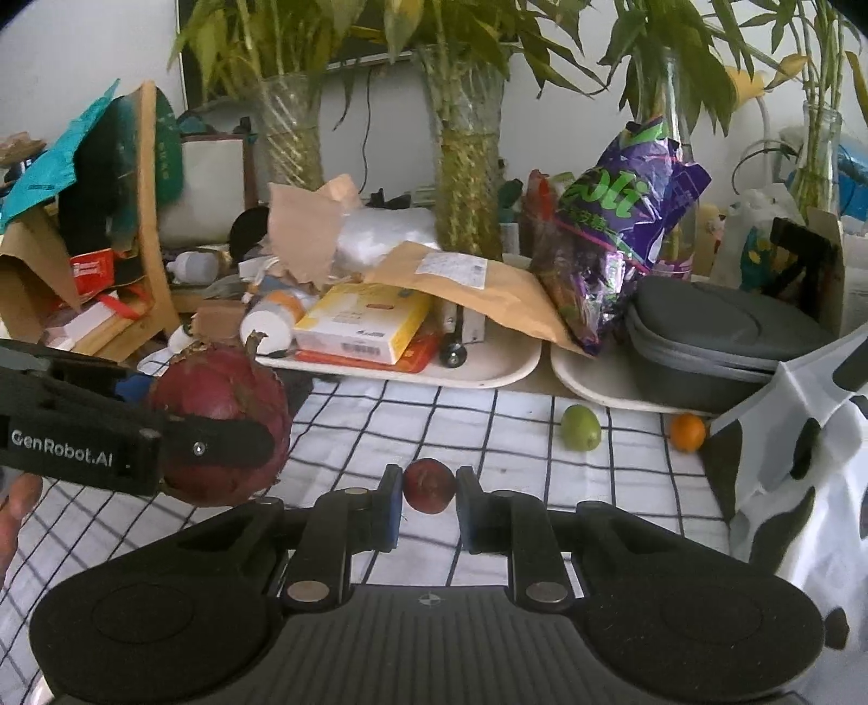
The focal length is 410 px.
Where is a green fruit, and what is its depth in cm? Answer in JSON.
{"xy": [580, 426], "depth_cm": 26.6}
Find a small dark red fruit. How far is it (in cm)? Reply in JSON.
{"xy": [428, 484], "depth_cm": 13.1}
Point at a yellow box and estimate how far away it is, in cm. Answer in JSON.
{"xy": [363, 325], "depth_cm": 36.8}
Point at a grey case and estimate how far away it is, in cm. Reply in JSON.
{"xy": [721, 337], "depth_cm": 23.5}
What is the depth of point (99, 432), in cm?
8.2
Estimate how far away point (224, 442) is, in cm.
13.7
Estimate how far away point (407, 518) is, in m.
0.240
